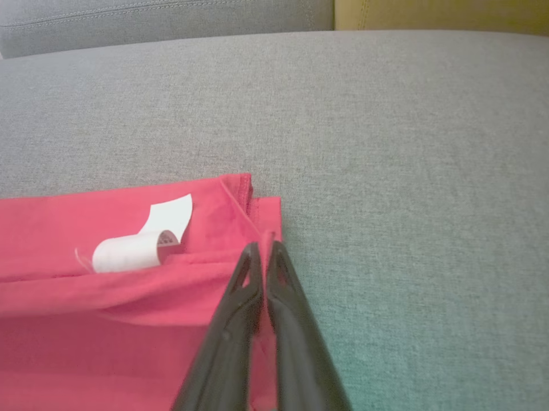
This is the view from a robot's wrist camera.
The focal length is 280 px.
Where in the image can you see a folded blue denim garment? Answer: not visible
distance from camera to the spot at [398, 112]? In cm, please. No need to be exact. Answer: approx. 21 cm
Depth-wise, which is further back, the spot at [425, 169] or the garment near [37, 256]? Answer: the spot at [425, 169]
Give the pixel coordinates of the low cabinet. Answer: not in frame
